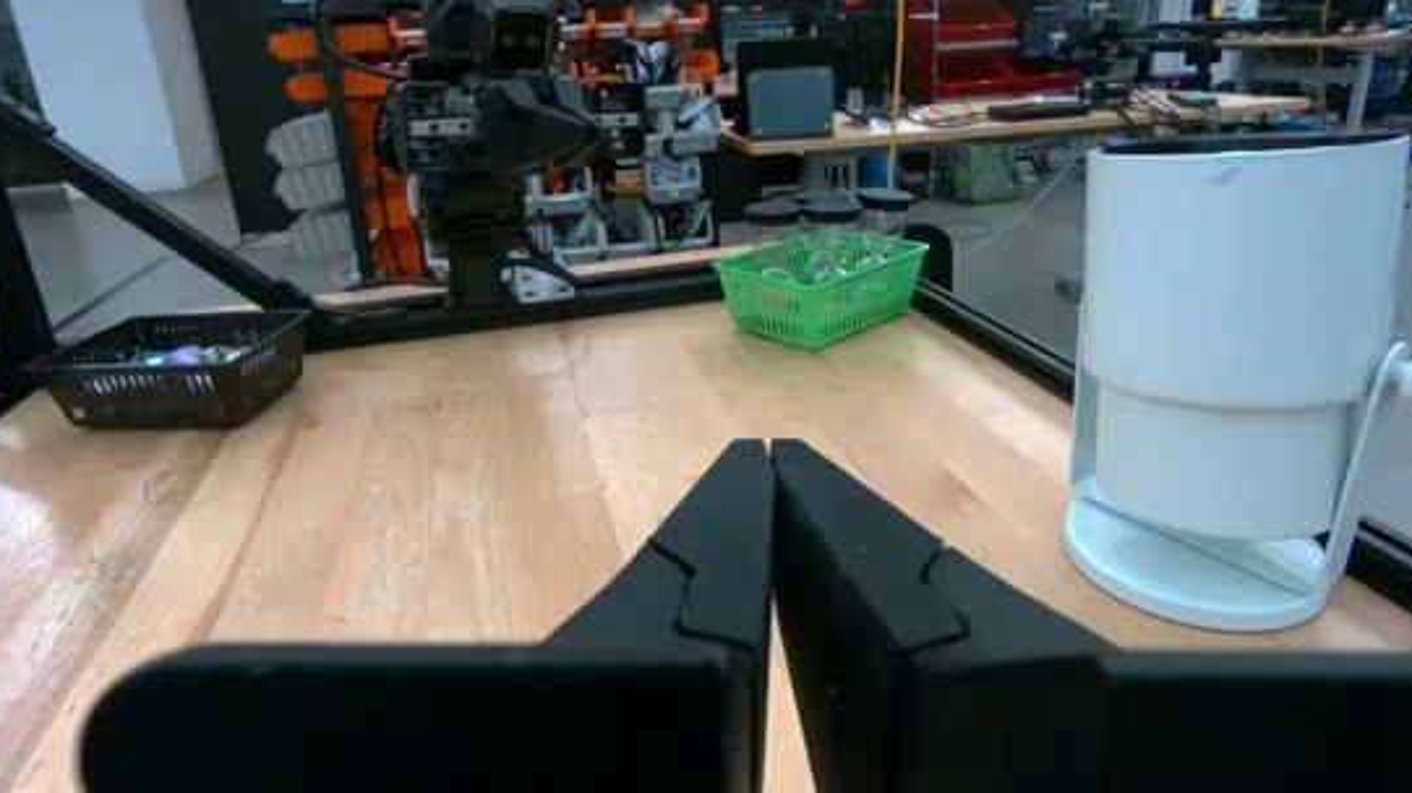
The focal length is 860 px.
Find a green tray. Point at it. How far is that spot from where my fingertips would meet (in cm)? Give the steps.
Where the fingertips would meet: at (767, 479), depth ≈ 10.9 cm
Green tray: at (792, 311), depth ≈ 65.0 cm
Ahead = object depth - fingertip depth = 65.0 - 10.9 = 54.1 cm
Right of the fingertips ≈ 7.1 cm
Down from the fingertips ≈ -3.5 cm
Total distance = √(ahead² + right² + down²) = √(54.1² + 7.1² + (-3.5)²) = 54.7 cm
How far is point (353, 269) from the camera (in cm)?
262.8
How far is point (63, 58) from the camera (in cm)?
388.4
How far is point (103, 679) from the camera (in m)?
0.354
